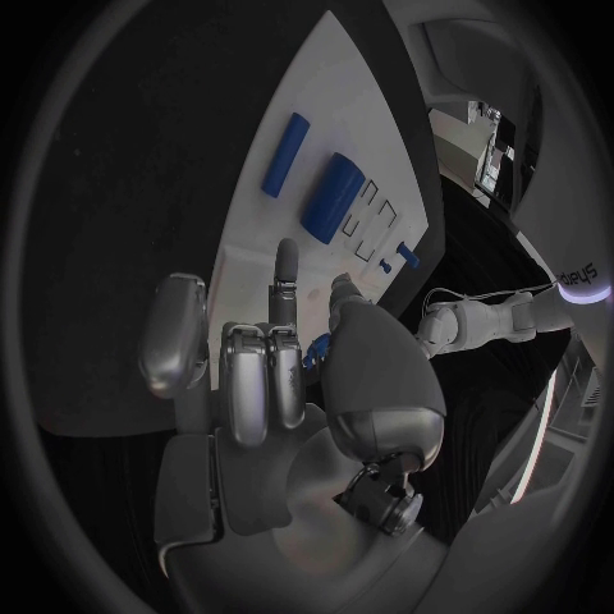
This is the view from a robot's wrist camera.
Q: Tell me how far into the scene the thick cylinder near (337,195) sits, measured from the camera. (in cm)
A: That's 12.5 centimeters.
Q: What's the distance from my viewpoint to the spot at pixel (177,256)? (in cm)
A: It's roughly 11.6 centimeters from the lens.
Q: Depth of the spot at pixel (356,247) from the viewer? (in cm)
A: It's roughly 20.2 centimeters from the lens.
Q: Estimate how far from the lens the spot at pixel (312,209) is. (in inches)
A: Close to 5.4 inches.
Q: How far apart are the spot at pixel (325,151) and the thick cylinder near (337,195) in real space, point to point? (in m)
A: It's about 0.036 meters.
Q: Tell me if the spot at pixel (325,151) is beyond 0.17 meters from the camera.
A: No
